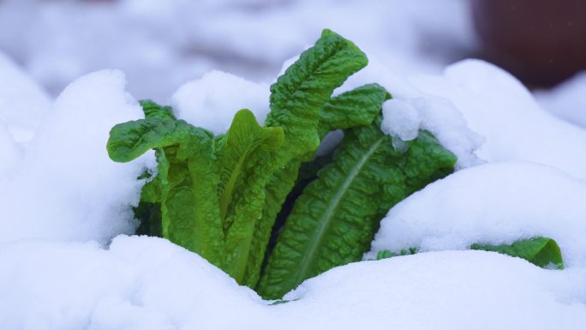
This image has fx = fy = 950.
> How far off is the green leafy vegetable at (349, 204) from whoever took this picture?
It's 66.9 cm away.
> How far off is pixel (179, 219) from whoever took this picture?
It's 60.5 cm away.
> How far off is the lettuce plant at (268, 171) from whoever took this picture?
It's 61.7 cm away.
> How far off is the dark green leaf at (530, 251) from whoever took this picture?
It's 58.4 cm away.
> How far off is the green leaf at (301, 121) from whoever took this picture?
It's 62.7 cm away.
